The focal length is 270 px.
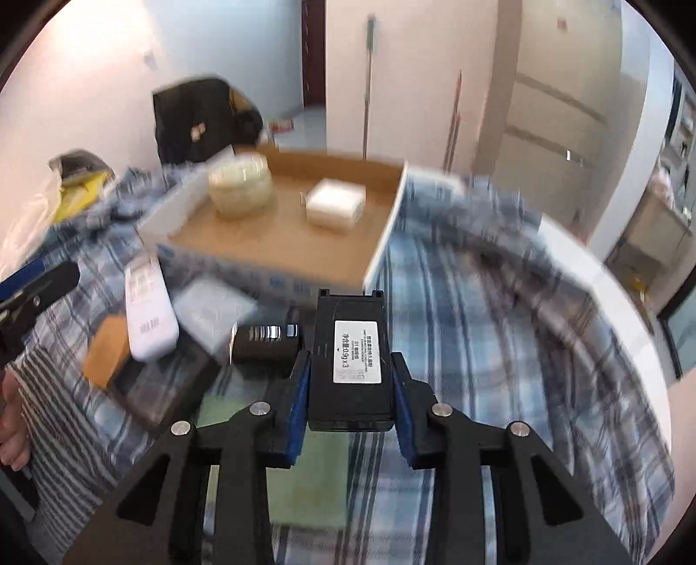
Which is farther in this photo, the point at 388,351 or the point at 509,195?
the point at 509,195

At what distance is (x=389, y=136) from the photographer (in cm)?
140.3

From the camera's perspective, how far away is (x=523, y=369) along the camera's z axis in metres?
0.163

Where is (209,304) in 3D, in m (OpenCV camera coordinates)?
(-0.099, 0.010, 0.175)

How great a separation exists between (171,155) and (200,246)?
142.1cm

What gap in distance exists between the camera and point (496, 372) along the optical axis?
0.163 m

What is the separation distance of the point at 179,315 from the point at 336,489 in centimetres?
15.5

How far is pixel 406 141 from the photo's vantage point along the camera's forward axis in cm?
139.8

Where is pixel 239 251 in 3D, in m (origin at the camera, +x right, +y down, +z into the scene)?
(-0.101, -0.037, 0.237)

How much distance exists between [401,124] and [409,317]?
5.010ft

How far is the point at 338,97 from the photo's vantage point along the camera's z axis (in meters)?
1.292

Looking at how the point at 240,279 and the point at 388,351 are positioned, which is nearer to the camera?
the point at 388,351

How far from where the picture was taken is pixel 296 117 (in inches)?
125.15

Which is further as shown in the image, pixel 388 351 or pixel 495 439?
pixel 388 351

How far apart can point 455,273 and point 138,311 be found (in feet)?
0.871

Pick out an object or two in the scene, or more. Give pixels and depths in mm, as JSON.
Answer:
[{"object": "round cream jar", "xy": [240, 185], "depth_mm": 240}, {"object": "small black box", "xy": [266, 343], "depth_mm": 146}, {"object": "white label", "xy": [348, 330], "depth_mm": 120}, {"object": "white charger", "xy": [336, 204], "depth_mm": 248}, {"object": "cardboard tray", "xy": [383, 244], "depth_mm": 185}, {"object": "grey packet", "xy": [213, 313], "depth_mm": 170}]

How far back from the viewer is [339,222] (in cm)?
25.2

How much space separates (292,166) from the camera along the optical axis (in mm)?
306
